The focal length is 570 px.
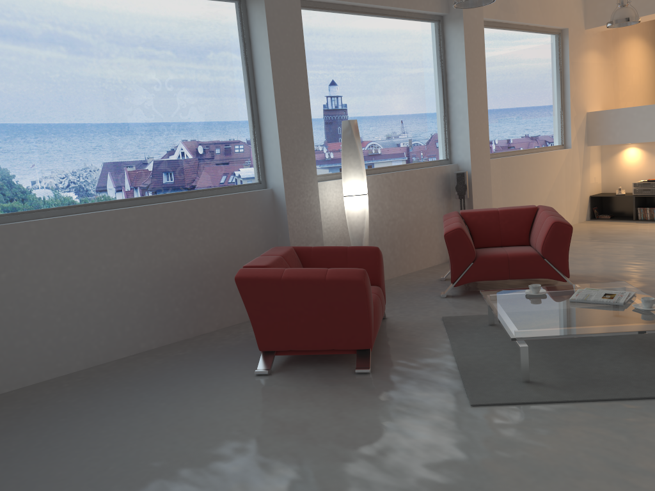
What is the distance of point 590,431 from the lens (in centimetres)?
282

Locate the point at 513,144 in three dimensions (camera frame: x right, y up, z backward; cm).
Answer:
(265, 143, -807)

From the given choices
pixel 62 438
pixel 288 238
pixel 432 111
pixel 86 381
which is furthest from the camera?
pixel 432 111

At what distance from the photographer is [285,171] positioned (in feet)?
17.3

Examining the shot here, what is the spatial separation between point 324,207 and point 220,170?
1.18 meters

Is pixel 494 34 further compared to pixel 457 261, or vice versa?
pixel 494 34

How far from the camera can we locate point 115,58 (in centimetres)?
456

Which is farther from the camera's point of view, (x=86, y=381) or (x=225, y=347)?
(x=225, y=347)

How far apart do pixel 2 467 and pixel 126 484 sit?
0.81 meters

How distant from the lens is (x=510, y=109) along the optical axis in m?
7.97

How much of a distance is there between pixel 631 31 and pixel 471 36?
4.81 meters

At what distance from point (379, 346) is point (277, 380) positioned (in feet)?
2.89

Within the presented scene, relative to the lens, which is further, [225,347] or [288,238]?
[288,238]

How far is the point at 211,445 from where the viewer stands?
9.97 feet

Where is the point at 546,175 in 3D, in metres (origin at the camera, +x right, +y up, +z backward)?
(3.26, 1.04, -8.44)

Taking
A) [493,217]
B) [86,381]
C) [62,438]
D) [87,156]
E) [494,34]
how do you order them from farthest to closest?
[494,34] → [493,217] → [87,156] → [86,381] → [62,438]

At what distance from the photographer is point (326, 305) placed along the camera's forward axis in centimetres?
388

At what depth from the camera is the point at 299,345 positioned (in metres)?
3.98

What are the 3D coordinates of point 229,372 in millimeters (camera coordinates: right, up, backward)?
(-701, -913, -4079)

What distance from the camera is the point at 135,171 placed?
4714 millimetres

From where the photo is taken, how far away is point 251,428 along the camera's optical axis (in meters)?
3.19

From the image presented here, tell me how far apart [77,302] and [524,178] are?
616 cm

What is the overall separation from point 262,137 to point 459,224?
207cm
